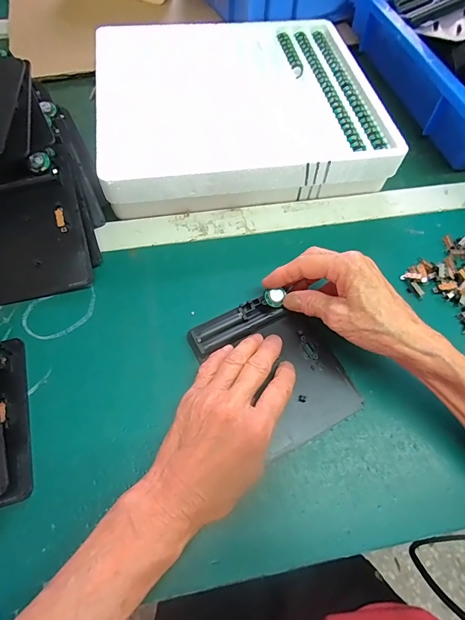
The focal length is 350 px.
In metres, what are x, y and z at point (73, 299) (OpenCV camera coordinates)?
(-0.152, -0.010, 0.338)

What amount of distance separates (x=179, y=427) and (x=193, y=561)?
0.091 meters

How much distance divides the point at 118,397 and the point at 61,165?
9.18 inches

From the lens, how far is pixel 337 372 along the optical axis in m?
0.314

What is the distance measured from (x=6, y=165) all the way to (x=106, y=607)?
348 mm

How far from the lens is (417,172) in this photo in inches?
17.82

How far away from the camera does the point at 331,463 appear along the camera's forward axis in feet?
0.922

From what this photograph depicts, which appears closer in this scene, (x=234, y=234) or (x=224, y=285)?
(x=224, y=285)

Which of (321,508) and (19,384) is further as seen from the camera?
(19,384)

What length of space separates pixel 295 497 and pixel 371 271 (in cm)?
18.2

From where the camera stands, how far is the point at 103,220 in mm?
384

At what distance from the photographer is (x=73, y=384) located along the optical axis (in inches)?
11.98

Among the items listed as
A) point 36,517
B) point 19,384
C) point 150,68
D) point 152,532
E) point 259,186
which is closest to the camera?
point 152,532

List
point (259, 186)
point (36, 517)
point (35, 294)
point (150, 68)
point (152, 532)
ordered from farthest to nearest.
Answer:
1. point (150, 68)
2. point (259, 186)
3. point (35, 294)
4. point (36, 517)
5. point (152, 532)

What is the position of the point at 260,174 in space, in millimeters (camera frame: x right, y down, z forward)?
(28, -136, 354)

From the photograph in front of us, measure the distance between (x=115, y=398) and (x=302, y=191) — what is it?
29.6 cm

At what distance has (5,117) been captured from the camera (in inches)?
11.99

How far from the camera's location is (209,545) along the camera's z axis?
253mm

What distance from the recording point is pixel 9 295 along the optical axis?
331mm

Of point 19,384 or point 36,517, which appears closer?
point 36,517

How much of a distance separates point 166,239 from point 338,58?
0.344 m

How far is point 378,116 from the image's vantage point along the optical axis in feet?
1.320

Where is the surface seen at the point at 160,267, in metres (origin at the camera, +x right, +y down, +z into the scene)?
(-0.074, -0.044, 0.362)
